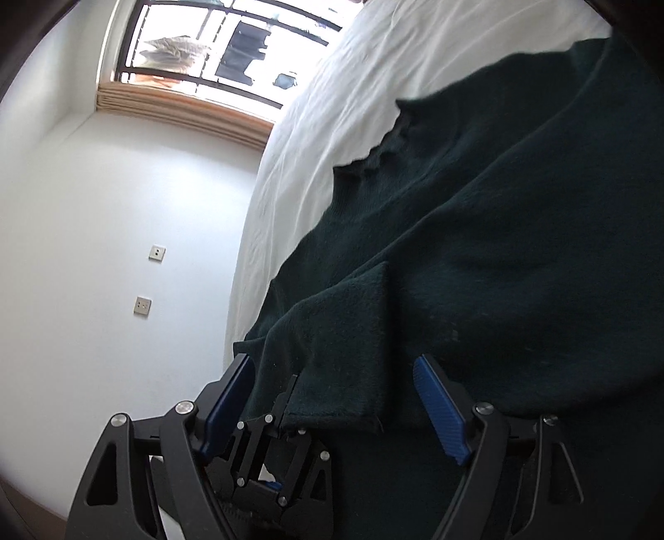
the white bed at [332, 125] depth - 13.7 inches
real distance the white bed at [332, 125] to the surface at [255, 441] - 16.6 inches
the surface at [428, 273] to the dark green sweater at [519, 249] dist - 2.0 inches
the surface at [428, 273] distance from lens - 4.9 inches
